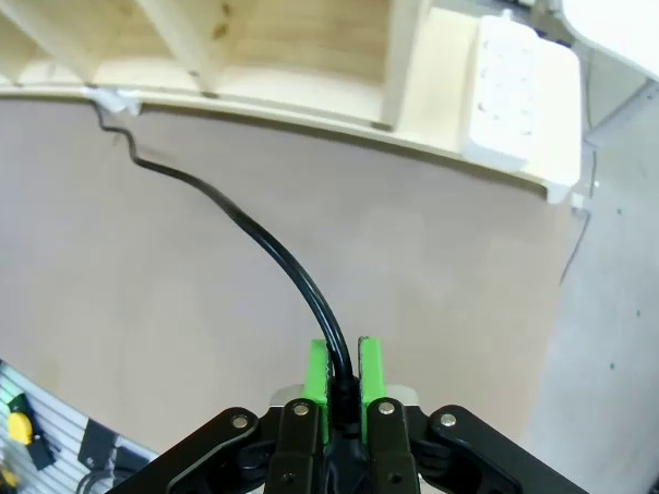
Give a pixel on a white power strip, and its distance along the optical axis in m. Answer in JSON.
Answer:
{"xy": [519, 89], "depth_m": 0.348}

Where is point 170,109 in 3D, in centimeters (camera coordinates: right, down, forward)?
(-20.8, -18.1, 47.0)

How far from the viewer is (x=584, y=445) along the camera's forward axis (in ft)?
3.737

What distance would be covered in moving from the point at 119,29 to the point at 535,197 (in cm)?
57.4

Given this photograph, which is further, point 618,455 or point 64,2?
point 618,455

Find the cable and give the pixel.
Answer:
(259, 232)

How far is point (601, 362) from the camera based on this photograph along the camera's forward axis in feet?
3.893

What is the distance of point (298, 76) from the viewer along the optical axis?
1.286ft

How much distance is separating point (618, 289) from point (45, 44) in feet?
5.677

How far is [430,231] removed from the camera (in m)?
0.422

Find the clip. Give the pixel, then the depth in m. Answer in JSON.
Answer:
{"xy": [115, 99], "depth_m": 0.456}

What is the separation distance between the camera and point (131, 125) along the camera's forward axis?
1.548 ft

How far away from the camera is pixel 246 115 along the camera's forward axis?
0.458m

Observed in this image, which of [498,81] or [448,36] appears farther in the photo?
[448,36]

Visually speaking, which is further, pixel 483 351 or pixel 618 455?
pixel 618 455

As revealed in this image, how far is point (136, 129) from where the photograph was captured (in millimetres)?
470

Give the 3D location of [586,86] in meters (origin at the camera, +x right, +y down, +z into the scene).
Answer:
(1.091, -0.694, 1.341)

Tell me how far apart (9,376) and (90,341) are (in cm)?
39.7

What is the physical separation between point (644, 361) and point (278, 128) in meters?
1.604

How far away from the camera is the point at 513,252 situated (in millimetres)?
412
